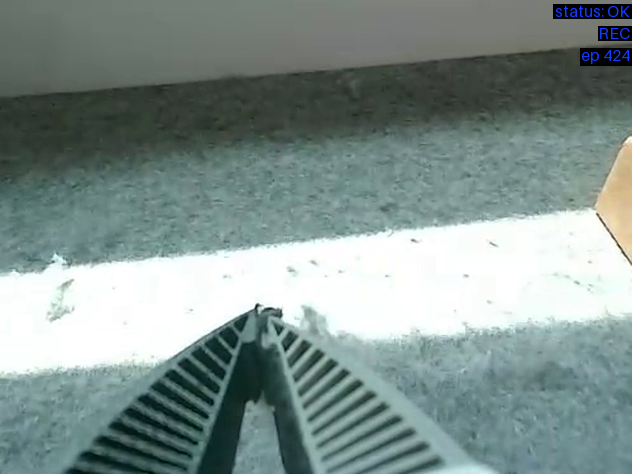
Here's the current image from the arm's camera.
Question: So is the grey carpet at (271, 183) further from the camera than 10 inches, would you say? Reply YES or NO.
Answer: YES

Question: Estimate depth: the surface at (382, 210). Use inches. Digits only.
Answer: 13.2

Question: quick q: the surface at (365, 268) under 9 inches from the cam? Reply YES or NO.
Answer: NO

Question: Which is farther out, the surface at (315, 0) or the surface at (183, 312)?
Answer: surface at (315, 0)

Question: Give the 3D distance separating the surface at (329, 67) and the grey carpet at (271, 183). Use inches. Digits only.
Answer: 6.1

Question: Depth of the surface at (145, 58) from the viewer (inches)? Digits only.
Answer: 17.0

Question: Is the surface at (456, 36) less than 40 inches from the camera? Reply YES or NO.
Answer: YES

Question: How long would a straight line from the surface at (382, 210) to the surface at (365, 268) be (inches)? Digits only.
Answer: 1.9

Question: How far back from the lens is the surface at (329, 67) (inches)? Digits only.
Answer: 18.2

